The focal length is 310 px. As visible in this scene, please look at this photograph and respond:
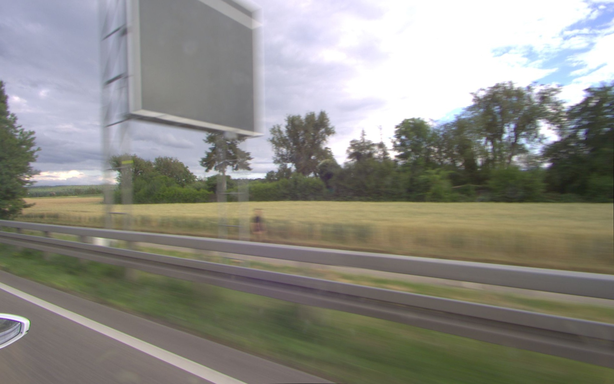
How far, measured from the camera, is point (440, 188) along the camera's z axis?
3210 centimetres

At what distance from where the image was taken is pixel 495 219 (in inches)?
574

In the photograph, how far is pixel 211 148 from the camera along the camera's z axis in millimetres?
49161

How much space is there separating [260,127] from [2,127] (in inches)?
907

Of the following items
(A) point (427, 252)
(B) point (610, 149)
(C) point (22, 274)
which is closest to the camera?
(C) point (22, 274)

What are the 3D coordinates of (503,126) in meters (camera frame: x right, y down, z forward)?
(24.39, -8.50, 38.96)

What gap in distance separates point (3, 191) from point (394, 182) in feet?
107

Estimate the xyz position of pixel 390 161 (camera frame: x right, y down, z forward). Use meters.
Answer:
(9.55, -4.01, 35.98)

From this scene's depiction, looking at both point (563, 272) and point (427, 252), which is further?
point (427, 252)

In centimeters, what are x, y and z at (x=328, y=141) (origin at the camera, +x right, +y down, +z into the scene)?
(375, -950, 5493)

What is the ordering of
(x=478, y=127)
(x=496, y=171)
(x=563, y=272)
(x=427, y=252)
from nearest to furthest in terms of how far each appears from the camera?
(x=563, y=272)
(x=427, y=252)
(x=496, y=171)
(x=478, y=127)

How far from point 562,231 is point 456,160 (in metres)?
32.6

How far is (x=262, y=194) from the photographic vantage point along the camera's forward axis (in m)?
44.2

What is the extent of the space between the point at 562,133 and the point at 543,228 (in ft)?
89.6

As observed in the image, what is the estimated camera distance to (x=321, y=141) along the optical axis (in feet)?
184

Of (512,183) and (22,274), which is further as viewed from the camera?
(512,183)

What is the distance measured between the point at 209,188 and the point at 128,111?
5729 cm

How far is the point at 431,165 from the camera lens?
40799mm

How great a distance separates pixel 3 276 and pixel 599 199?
36.1 m

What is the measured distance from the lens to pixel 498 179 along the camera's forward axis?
3090 centimetres

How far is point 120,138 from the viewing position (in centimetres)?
711

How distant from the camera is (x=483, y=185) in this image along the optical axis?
33907mm

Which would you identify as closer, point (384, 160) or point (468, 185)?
point (468, 185)
